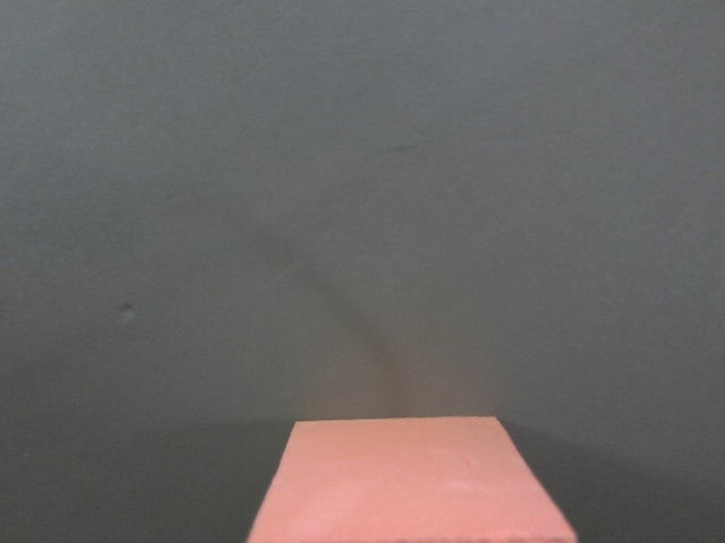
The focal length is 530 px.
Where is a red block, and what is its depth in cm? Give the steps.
Pixel: (442, 477)
Endpoints: (273, 480), (536, 480)
Size in pixels = 536 - 273 = 263 px
Real size ~ 6.1 cm
Distance from the camera = focal length * real size / size in pixels = 530 * 6.1 / 263 = 12.3 cm
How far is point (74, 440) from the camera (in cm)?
16.1
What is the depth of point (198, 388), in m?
0.159
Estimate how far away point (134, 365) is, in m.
0.159
